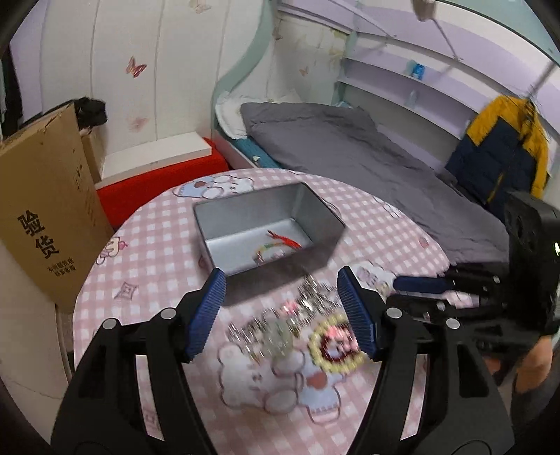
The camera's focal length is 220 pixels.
(1) Seen from the camera, which is farther off, the spot at pixel (291, 260) or the spot at pixel (187, 183)? Reply in plain English.
Solution: The spot at pixel (187, 183) is further.
(2) Let me know the depth of the spot at pixel (423, 150). Measure in cm. No need to be exact. Reply in plain English.
Solution: Close to 129 cm.
(3) Which sits in front relative to the camera, the spot at pixel (142, 102) or the spot at pixel (429, 323)? Reply in plain English.
Solution: The spot at pixel (429, 323), it seems.
(4) What distance separates the spot at pixel (302, 42) from the camera, in cm? No need to be exact. Reply in plain English.
Solution: The camera is 121 cm from the spot at pixel (302, 42).
